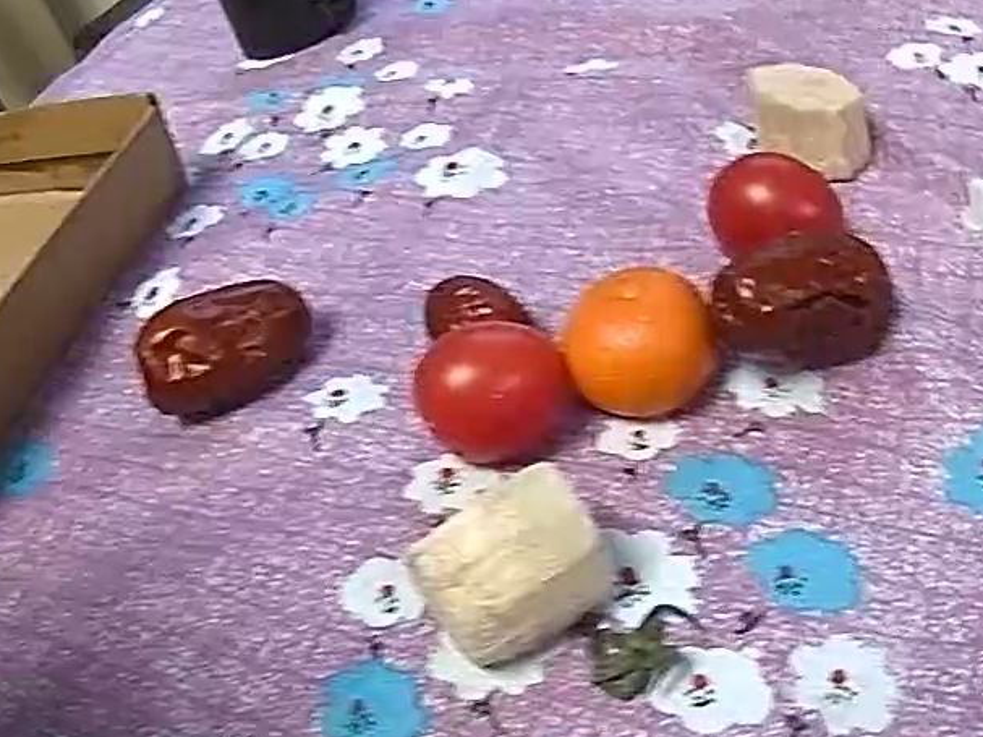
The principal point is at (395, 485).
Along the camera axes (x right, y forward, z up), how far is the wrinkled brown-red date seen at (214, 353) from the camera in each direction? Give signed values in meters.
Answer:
-0.053, 0.244, 0.040
